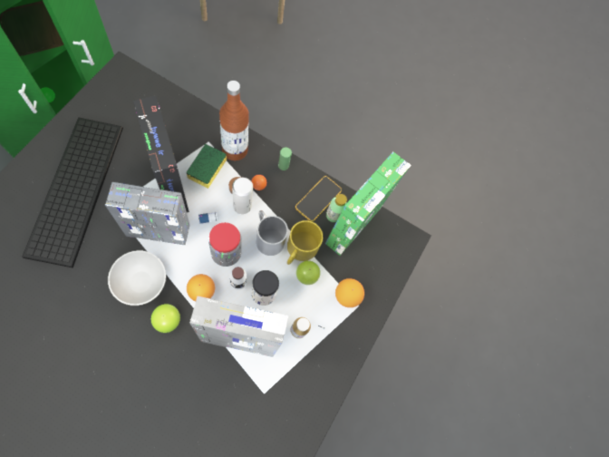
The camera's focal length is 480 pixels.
what is distance of the jar at <225, 244> to the camera
Options: 1.90 metres | 0.44 metres | 1.17 metres | 0.72 metres
=> 1.17 metres
what is distance of the bottle at <237, 278> to the camera
Options: 1.72 metres | 2.52 metres | 3.68 metres | 1.18 metres
=> 1.18 metres
what is distance of the box at <366, 202> to the camera
Options: 1.10 metres | 0.67 metres
=> 1.10 metres
what is distance of the point at <392, 33> to the camera
Options: 4.60 metres | 2.50 metres | 8.43 metres
=> 2.50 metres
what is distance of the point at <382, 43> to the camera
Options: 4.64 metres | 2.47 metres
=> 2.47 metres
what is distance of the point at <55, 253> to the camera
Options: 2.02 metres | 1.22 metres
=> 1.22 metres
Quick check: how far is the box at <366, 202> from the point at <382, 43>?
Options: 1.66 metres | 3.22 metres | 0.86 metres | 6.23 metres
=> 1.66 metres
